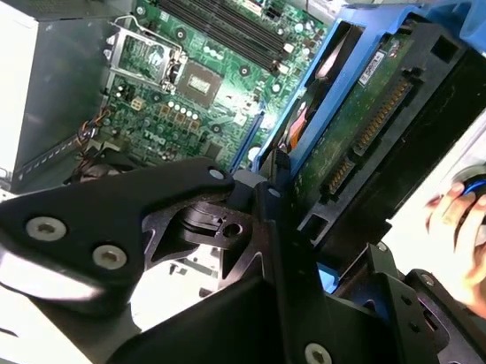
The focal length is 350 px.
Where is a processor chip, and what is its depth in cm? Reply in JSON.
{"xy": [199, 83], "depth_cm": 38.9}
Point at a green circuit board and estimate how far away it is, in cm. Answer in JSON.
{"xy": [205, 119], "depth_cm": 41.2}
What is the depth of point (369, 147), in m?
0.118
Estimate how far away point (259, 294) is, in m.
0.082
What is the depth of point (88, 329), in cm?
6.5
